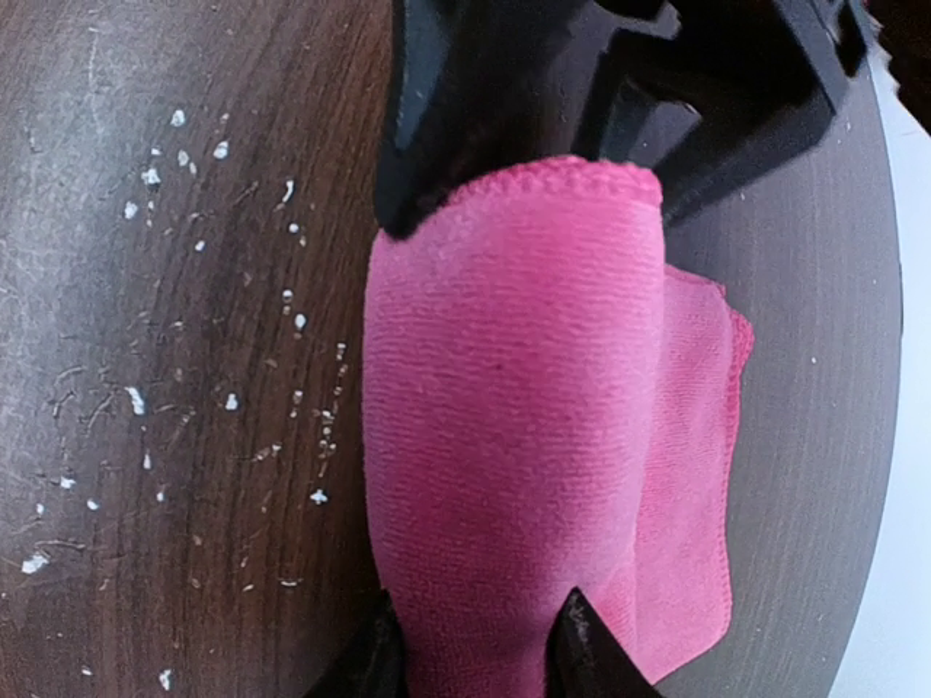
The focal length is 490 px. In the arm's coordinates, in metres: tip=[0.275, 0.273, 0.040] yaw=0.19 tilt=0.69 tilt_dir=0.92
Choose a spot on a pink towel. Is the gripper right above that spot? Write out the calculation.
Pink towel: at (550, 388)
Going straight down, the gripper lands at: (480, 610)
Offset right in the image: about -0.001 m
Offset up in the image: about 0.047 m
Image right, in the arm's axes = (cos(yaw), sin(yaw)) = (cos(0.19), sin(0.19)) = (0.982, 0.189)
Image up, in the arm's axes = (-sin(yaw), cos(yaw)) = (-0.189, 0.982)
Move = offset right * image right + offset up * image up = -0.001 * (0.982, 0.189) + 0.047 * (-0.189, 0.982) = (-0.010, 0.046) m
Goal = tip + move = (0.275, 0.273) + (-0.010, 0.046) = (0.265, 0.319) m
Length of the move = sqrt((-0.010)^2 + 0.046^2) = 0.047 m
Lined up (within 0.02 m)? 0.047 >= 0.02, so no
